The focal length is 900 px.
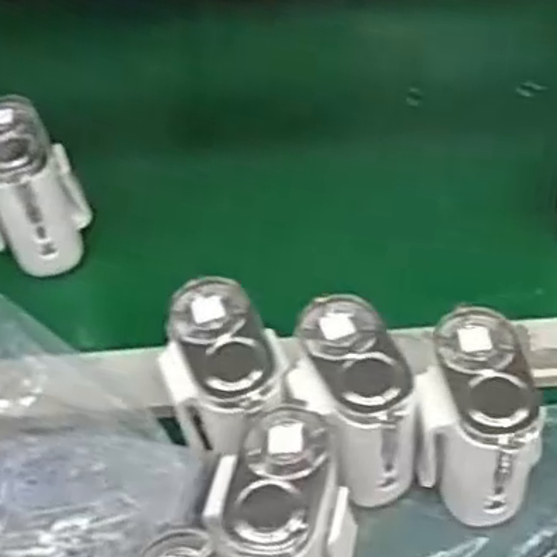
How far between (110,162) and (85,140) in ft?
0.107

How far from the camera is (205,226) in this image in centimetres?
97.1

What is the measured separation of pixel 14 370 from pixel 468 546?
247 millimetres

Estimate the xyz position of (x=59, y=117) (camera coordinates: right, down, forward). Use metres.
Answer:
(-0.204, -0.150, 0.886)

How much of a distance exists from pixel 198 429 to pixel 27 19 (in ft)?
1.751

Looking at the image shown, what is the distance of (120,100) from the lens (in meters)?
0.883

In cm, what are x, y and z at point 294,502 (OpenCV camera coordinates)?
(0.6, 8.8, 35.1)

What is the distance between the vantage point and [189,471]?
410mm

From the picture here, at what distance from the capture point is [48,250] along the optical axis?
1.762 ft

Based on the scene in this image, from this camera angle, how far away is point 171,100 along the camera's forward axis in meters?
0.890

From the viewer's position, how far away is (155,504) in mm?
395

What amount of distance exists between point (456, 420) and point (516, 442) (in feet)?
0.086

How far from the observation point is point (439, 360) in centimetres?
38.4

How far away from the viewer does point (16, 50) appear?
847 millimetres

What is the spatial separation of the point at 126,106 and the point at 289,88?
15.9 cm

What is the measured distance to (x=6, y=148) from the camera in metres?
0.513

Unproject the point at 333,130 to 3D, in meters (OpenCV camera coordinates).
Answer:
(0.058, -0.150, 0.932)

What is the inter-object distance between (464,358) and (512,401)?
0.030 metres
